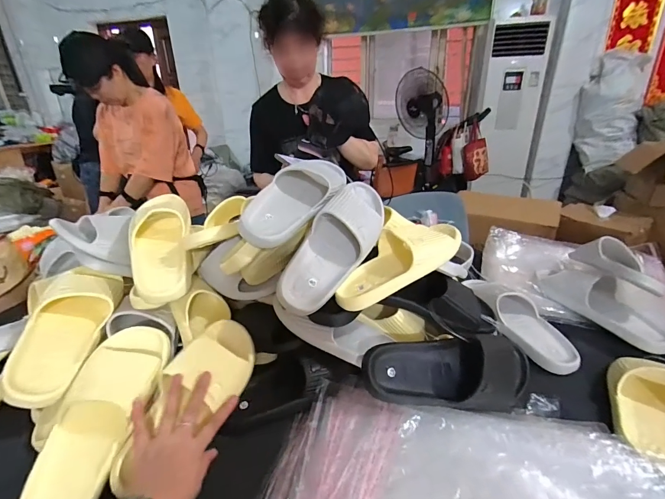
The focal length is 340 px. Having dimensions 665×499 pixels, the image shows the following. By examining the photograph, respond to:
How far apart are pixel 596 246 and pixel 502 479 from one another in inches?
24.39

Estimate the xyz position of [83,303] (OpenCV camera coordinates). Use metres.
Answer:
(-0.413, 0.089, 0.569)

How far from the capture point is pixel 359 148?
117.0 centimetres

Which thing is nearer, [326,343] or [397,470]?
[397,470]

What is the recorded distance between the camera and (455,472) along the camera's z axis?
0.44 m

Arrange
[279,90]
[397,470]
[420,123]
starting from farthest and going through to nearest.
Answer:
[420,123]
[279,90]
[397,470]

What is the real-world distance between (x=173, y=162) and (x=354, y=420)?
131.2 centimetres

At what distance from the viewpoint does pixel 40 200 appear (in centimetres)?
197.9

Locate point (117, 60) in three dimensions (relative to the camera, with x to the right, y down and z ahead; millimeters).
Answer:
(-789, -694, 1262)

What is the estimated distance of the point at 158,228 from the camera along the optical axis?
2.159 feet

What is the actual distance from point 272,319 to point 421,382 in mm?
268

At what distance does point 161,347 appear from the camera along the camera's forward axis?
52.5 cm

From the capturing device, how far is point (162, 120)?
134.1 centimetres

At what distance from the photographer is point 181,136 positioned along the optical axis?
4.823ft

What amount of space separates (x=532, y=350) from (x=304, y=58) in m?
1.00

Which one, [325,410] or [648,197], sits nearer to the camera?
[325,410]

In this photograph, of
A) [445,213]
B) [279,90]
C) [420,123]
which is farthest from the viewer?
[420,123]

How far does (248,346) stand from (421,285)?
32.3 centimetres

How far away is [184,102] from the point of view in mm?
1863

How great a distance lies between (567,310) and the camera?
749 mm

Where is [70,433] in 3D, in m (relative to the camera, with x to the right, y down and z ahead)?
(-0.341, 0.239, 0.447)

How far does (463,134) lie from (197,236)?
248.5 cm
